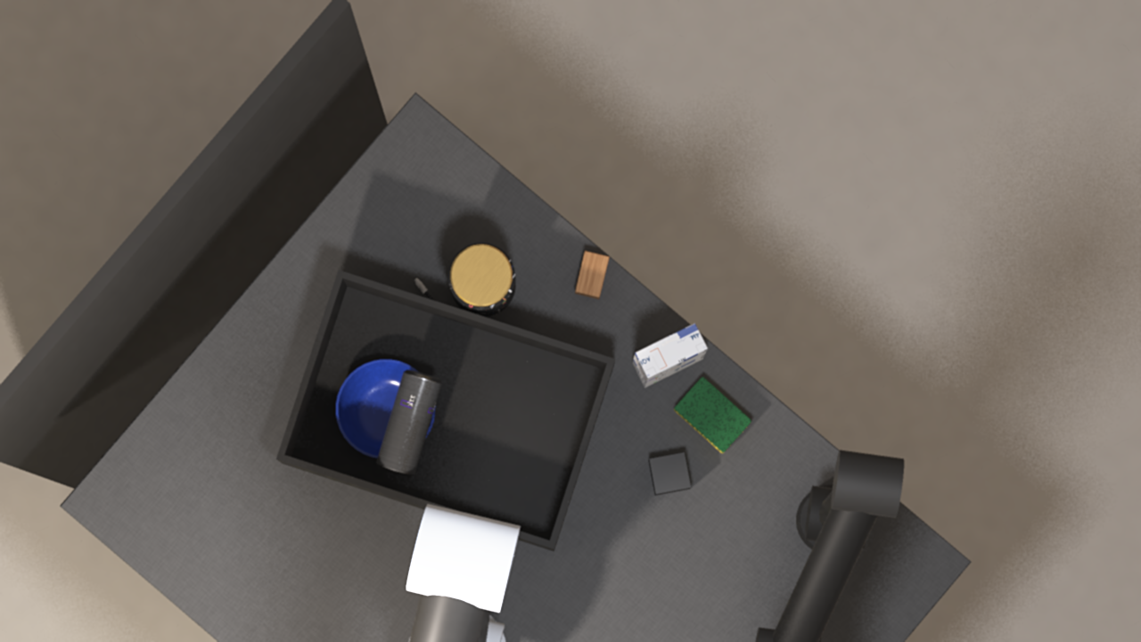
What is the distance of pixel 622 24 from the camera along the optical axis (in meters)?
6.239

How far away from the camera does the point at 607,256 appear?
5.270 meters

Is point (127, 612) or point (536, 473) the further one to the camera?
point (127, 612)

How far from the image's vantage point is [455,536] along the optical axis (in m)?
4.446

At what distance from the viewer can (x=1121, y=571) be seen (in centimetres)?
616.9

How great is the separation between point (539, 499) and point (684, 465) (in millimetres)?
200

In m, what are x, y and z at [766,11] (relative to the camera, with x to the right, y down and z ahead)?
(0.308, -0.488, 6.242)

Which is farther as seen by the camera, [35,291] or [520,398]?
[35,291]

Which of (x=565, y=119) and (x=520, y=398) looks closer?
(x=520, y=398)

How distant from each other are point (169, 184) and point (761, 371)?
972 millimetres

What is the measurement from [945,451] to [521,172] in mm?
794

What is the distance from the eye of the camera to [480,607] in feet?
14.718

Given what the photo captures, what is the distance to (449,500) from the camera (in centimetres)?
527.0

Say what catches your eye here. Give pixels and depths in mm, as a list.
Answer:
- sponge (712, 415): 5254 mm
- cube (669, 473): 5229 mm

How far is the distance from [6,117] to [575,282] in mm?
1311

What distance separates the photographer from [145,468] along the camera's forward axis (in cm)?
527.5

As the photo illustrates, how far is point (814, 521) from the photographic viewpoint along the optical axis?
5.101m

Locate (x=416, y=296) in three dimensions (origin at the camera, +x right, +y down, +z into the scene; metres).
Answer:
(-0.201, -0.032, 5.175)
